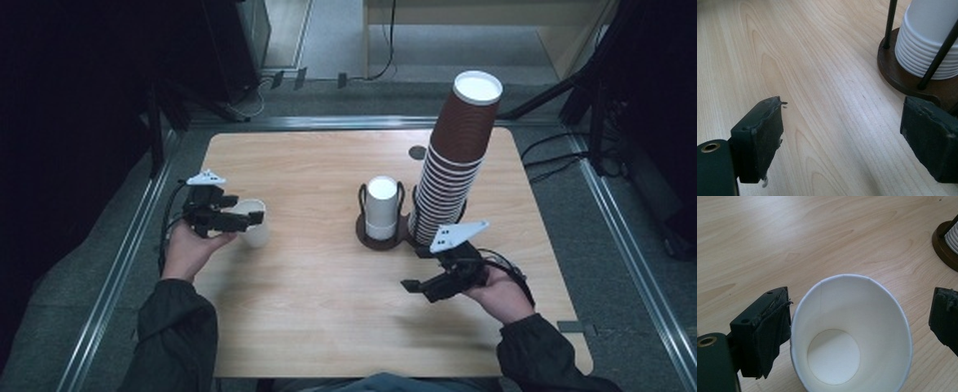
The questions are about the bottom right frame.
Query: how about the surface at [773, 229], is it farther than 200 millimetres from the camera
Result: yes
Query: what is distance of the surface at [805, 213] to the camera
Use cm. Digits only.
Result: 27.2
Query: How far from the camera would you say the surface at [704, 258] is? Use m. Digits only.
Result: 0.219
